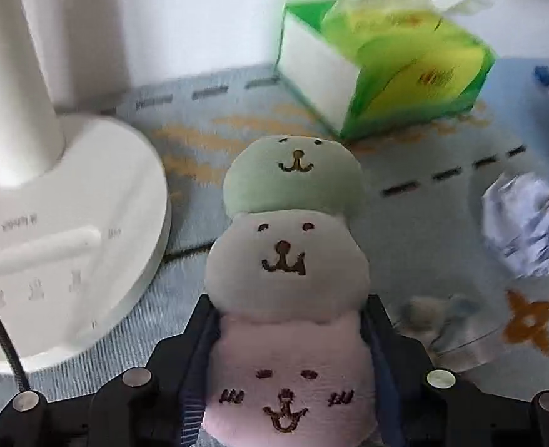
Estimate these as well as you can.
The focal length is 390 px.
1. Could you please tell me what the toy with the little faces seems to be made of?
It seems to be made of soft, plush fabric.
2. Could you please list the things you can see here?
I can see a stacked plush toy, a round white base with a post, a green and white box, a crumpled white ball, a crumpled wrapper-like item, a patterned cloth and dark gripper jaws.
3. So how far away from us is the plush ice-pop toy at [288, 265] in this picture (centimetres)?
about 9 cm
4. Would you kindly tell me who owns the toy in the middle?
Sorry, the photo can't show that.
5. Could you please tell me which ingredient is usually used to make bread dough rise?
Yeast, usually.
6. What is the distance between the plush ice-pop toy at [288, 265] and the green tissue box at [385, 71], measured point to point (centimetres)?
about 14 cm
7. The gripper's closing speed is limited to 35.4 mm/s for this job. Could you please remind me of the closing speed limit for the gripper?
It's 35.4 mm/s.
